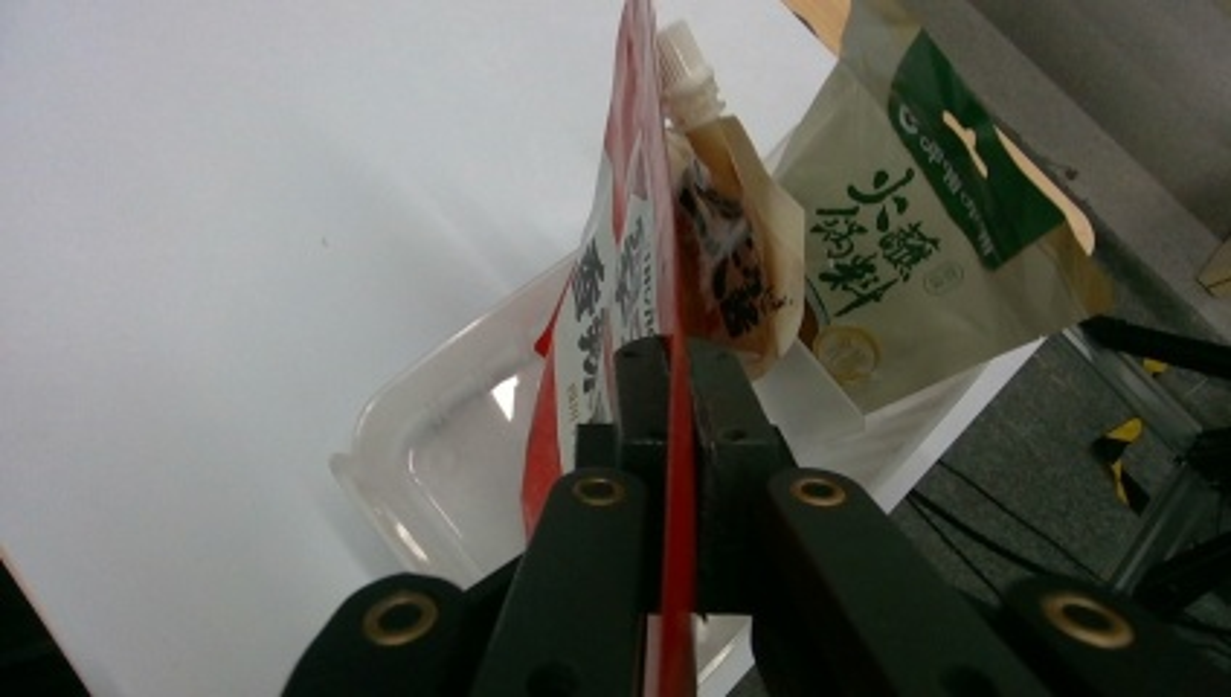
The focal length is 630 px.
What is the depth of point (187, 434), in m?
0.264
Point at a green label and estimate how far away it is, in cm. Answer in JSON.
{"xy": [1003, 210], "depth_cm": 19.4}
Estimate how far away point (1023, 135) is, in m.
1.285
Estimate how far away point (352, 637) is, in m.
0.053
